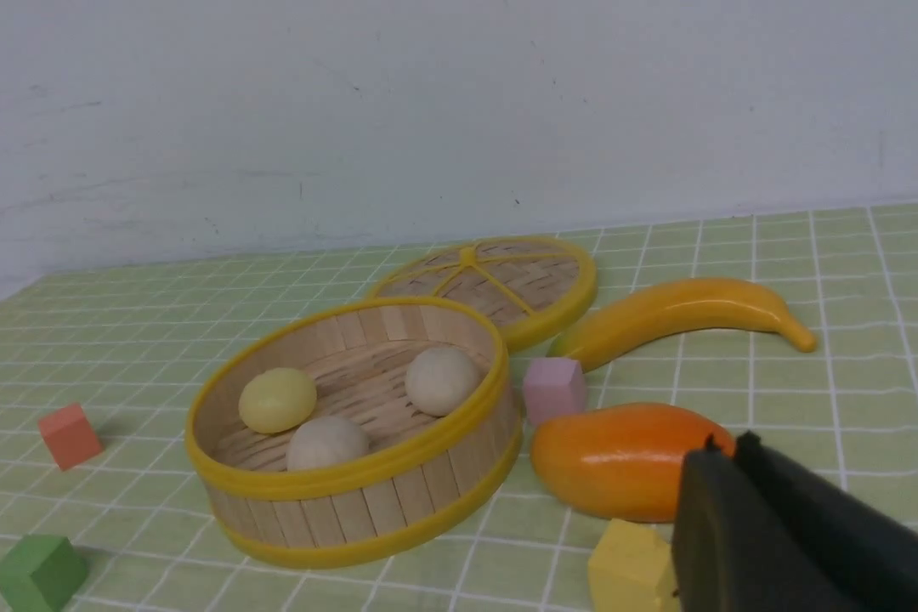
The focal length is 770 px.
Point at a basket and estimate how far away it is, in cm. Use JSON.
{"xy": [330, 517], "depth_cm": 44.9}
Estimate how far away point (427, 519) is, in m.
0.463
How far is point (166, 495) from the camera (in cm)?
57.9
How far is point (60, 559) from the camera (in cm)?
50.2
